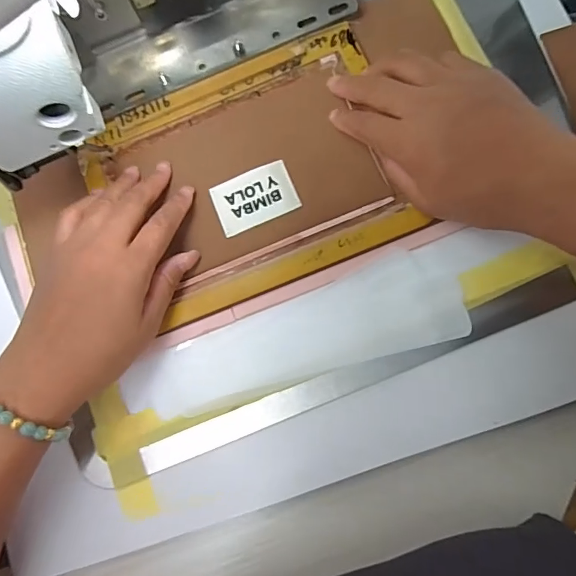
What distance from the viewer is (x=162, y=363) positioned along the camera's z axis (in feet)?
1.008

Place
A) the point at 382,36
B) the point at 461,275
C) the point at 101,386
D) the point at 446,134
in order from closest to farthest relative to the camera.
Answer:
1. the point at 446,134
2. the point at 101,386
3. the point at 461,275
4. the point at 382,36

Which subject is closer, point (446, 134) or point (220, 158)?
point (446, 134)

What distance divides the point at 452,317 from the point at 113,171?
0.883ft

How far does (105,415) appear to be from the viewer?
0.306 m

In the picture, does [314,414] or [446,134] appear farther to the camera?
[314,414]

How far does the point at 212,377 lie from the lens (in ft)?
0.994

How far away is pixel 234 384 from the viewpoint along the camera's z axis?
0.993 ft

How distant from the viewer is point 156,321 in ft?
0.936

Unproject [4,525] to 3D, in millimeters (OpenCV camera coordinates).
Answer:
(-168, 141, 259)

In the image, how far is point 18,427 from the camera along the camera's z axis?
0.237m

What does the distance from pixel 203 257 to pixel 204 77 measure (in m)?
0.138

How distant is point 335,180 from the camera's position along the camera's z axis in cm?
31.2

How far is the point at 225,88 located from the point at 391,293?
0.648ft

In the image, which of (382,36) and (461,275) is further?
(382,36)

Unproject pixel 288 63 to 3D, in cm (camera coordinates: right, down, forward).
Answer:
(0.1, -17.0, 32.9)

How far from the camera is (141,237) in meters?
0.279

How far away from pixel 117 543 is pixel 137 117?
30.3 centimetres

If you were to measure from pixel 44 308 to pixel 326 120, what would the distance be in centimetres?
22.9

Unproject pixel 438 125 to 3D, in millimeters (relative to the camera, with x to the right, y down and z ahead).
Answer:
(86, -92, 248)

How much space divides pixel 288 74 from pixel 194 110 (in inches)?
3.03

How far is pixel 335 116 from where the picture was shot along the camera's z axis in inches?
12.35

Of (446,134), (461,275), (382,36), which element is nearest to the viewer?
(446,134)
